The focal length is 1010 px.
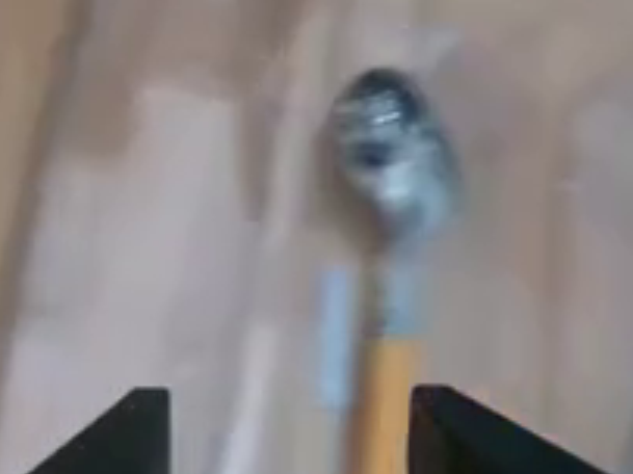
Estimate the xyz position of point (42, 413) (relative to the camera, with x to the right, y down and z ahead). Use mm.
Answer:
(-74, 47, 265)

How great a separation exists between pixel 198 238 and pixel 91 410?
0.199 ft

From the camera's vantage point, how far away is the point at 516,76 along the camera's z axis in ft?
1.204

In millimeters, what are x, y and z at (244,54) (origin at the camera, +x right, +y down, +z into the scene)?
(-24, -59, 326)

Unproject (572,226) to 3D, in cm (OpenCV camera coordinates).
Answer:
(8.5, -0.4, 35.5)

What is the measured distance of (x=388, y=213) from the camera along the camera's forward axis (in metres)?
0.323

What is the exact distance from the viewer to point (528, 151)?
0.358 metres

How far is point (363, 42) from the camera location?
1.133 ft

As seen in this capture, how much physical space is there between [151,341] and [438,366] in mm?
91

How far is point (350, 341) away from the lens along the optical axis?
1.011 feet

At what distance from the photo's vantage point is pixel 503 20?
37.3cm

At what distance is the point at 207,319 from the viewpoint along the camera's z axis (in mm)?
292

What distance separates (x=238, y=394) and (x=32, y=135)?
3.78 inches

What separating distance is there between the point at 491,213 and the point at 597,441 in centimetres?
8.0

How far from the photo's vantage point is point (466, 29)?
1.197 ft

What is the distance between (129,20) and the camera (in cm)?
31.3
